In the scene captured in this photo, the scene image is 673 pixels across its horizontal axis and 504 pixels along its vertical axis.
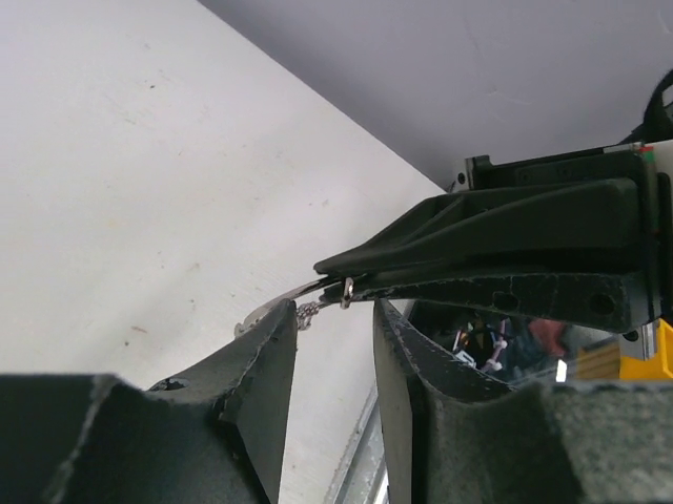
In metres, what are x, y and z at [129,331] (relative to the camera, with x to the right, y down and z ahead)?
(-0.190, 0.069, 0.376)

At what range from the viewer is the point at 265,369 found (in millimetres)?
91

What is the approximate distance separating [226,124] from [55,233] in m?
0.262

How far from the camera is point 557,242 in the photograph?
0.147 meters

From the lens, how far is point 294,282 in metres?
0.484

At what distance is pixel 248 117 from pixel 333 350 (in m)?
0.352

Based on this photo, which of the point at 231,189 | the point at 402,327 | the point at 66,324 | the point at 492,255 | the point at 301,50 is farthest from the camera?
the point at 301,50

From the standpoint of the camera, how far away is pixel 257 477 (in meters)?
0.082

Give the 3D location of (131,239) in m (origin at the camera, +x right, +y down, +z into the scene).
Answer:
(-0.210, -0.017, 0.421)

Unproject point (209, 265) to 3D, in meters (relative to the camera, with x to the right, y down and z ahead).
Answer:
(-0.138, 0.010, 0.446)

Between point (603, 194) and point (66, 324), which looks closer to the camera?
point (603, 194)

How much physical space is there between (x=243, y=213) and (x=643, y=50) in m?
0.550

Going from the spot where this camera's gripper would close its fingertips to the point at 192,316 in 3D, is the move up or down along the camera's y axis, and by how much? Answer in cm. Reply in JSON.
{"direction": "down", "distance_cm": 4.2}

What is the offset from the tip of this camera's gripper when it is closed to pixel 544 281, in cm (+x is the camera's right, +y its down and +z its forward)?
(7.7, -0.8, 0.3)

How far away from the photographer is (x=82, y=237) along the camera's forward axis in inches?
15.72

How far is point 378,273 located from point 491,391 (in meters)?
0.110

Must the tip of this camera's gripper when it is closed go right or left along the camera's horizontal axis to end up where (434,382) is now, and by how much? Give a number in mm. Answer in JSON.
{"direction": "right", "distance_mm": 18}

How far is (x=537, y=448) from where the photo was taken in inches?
1.43

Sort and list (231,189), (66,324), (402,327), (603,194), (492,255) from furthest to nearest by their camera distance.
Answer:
1. (231,189)
2. (66,324)
3. (492,255)
4. (603,194)
5. (402,327)

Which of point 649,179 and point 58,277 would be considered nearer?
point 649,179

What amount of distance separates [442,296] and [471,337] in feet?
1.414

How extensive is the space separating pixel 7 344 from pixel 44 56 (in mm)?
356

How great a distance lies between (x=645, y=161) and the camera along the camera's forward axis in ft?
0.444

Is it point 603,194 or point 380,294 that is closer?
point 603,194

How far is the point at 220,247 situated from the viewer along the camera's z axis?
46.3 centimetres

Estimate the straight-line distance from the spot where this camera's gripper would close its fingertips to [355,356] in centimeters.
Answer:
33.7

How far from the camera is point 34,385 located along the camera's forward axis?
3.4 centimetres
